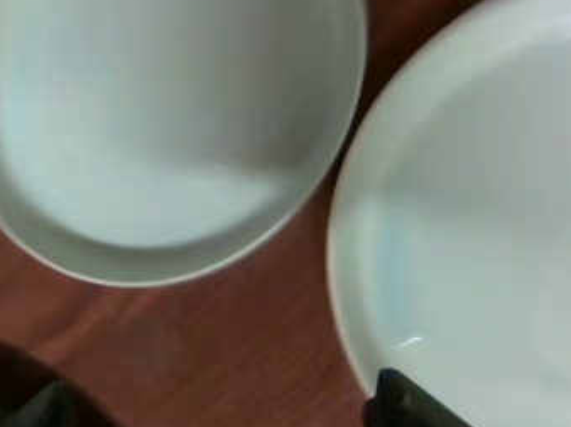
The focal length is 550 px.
The plate located at (159, 61): still ahead of the fingertips after they advance 0.08 m in the direction they face? True or false?
true

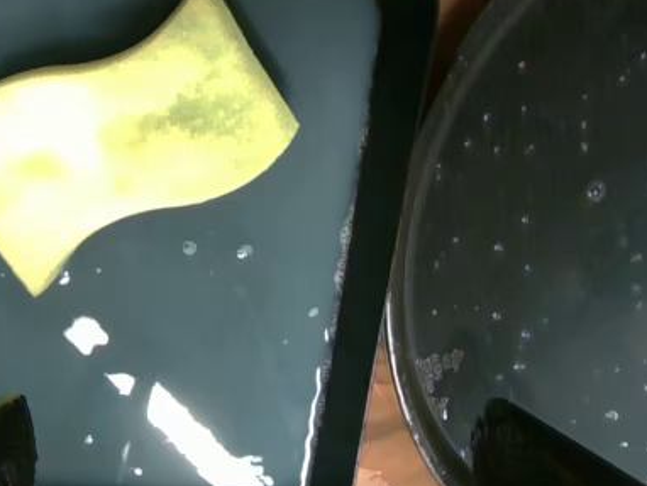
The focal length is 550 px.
The sponge: still ahead of the fingertips after they advance 0.08 m in the direction they face? True or false?
true

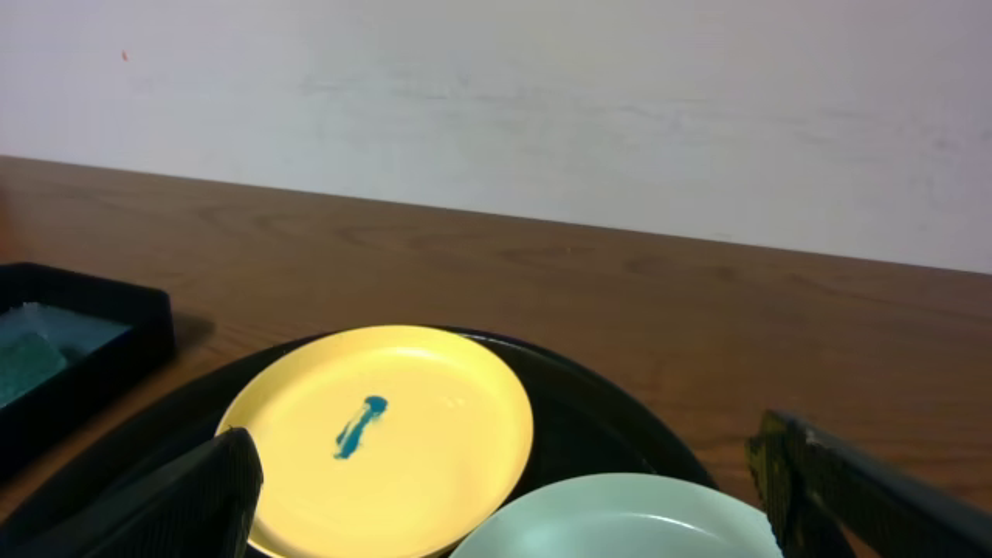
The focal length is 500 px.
The tray located at (600, 434): still ahead of the fingertips after they advance 0.1 m in the direction they face? True or false?
true

